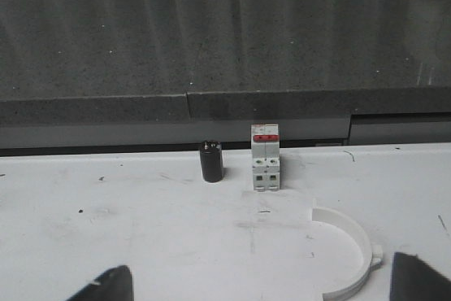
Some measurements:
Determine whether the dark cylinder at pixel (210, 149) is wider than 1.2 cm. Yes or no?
yes
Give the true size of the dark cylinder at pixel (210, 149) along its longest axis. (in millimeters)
57
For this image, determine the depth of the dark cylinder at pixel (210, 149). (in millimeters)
511
